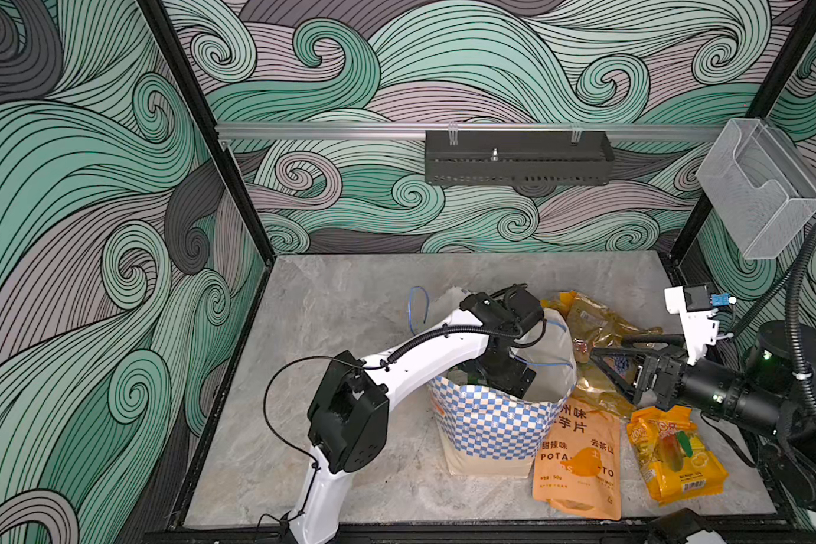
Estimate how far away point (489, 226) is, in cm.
122.4
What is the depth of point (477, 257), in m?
1.258
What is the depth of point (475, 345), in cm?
59.8
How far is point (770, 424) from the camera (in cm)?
43.9
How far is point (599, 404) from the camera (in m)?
0.904
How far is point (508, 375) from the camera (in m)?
0.760
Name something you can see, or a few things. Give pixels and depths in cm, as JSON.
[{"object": "yellow snack bag", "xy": [667, 443], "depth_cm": 84.8}, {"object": "orange potato chips bag", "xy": [581, 437], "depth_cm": 86.6}]
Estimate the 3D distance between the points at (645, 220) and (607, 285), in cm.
22.8
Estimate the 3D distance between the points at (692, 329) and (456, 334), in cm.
28.6
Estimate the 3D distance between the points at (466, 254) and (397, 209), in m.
0.243
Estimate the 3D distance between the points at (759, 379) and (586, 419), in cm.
51.9
